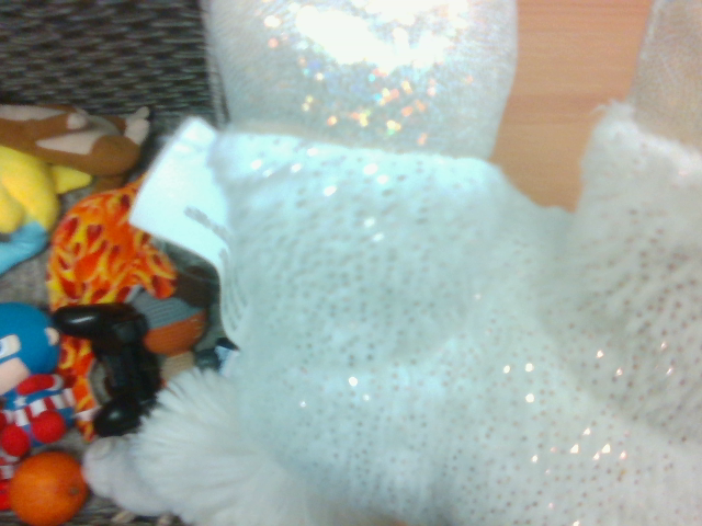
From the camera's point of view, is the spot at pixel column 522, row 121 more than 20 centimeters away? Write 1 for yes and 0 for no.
1
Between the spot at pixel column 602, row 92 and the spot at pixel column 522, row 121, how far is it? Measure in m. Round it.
Somewhere around 0.04 meters.
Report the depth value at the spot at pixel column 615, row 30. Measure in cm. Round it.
Approximately 32 centimeters.
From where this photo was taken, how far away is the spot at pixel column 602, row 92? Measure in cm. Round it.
31 centimeters or so.
